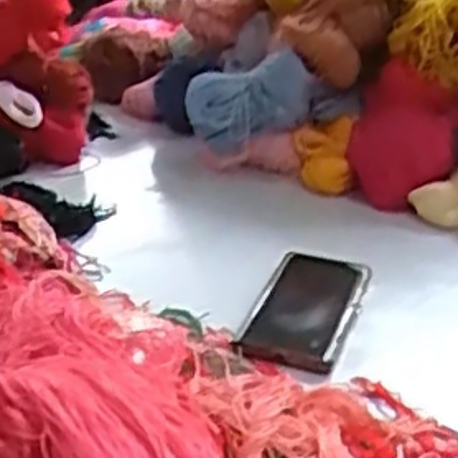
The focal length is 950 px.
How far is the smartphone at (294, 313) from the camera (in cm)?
74.0
